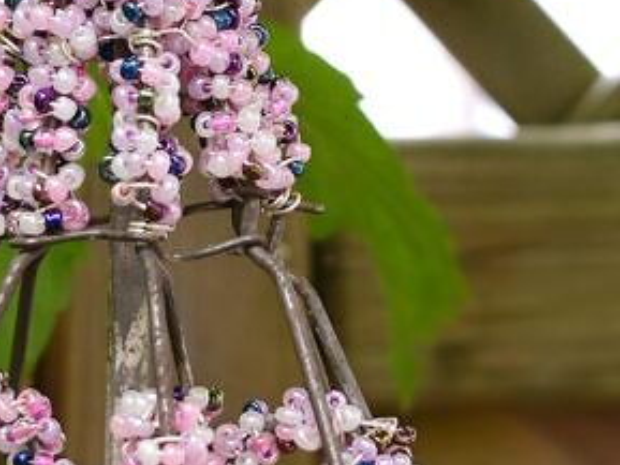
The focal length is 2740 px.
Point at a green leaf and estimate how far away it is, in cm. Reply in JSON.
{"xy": [374, 206], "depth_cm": 43.6}
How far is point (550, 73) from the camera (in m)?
0.531
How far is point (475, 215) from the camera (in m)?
0.508
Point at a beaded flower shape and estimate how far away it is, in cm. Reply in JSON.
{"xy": [149, 95], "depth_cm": 30.9}
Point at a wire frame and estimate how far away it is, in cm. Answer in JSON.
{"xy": [168, 367], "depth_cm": 30.8}
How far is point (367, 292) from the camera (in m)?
0.507
